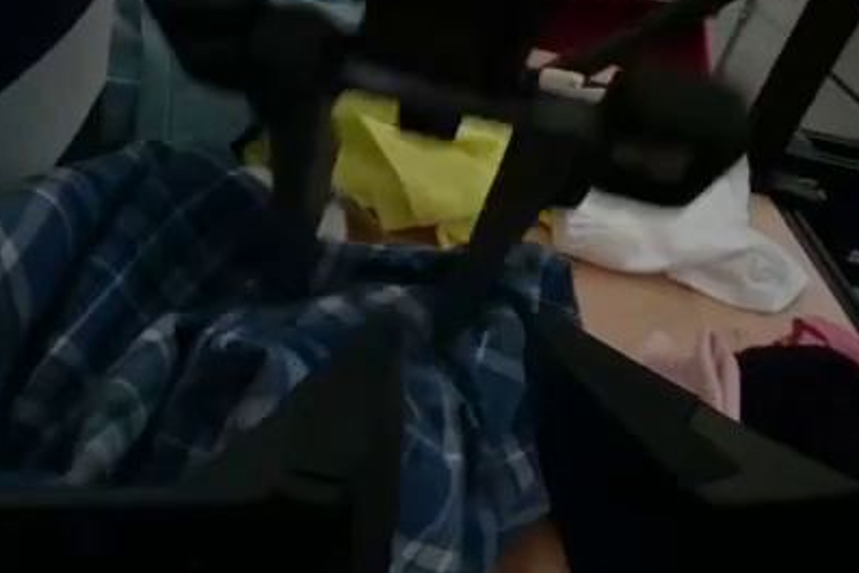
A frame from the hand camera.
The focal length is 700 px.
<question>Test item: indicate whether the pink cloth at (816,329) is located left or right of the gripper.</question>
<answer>right</answer>
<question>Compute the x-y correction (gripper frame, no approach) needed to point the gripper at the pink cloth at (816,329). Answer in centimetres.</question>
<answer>right by 18.9, down by 10.8</answer>
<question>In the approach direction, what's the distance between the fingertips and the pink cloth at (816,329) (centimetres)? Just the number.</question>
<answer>20.5</answer>
